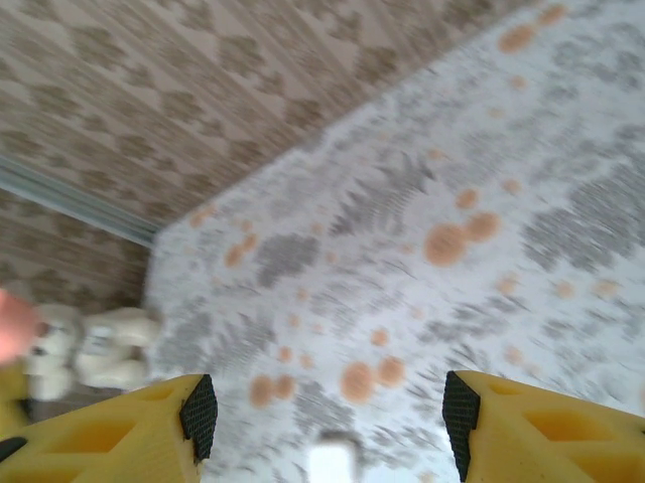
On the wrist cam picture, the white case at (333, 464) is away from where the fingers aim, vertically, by 28.3 centimetres down.
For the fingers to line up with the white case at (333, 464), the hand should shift 0.8 centimetres right.
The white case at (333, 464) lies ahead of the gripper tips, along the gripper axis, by 18.1 centimetres.
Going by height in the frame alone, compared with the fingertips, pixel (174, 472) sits lower.
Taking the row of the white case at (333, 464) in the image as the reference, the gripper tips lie above it.
